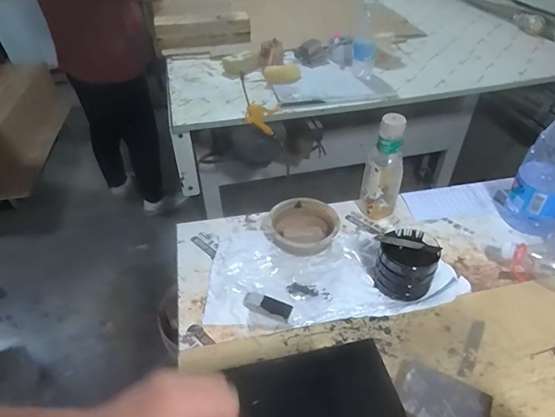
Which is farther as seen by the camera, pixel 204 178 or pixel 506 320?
pixel 204 178

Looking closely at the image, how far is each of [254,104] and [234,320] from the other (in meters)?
0.63

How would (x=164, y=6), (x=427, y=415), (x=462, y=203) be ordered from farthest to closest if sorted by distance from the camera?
(x=164, y=6) → (x=462, y=203) → (x=427, y=415)

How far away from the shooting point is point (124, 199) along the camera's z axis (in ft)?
7.51

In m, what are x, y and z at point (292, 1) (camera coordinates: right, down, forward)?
(0.069, -0.924, 1.782)

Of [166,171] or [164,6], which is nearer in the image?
[164,6]

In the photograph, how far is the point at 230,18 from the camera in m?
1.48

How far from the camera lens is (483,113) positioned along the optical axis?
6.035ft

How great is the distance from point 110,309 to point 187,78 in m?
1.07

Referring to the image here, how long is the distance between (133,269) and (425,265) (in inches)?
61.03

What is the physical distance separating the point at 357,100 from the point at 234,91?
1.216ft

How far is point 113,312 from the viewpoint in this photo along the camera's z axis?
1.74 m

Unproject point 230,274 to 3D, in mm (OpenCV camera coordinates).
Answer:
(-80, 113, 684)

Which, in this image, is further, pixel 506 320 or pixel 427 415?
pixel 506 320

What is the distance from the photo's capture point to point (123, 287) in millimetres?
1798

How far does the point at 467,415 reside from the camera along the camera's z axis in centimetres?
47.0

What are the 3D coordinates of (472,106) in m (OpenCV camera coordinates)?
(0.906, -0.473, 1.847)

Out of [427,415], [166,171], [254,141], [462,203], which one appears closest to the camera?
[427,415]

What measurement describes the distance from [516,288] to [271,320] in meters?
0.40

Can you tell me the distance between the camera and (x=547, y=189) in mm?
709

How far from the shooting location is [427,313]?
2.002 ft

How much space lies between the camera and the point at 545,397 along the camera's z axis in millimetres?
514

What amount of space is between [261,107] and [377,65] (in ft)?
1.67
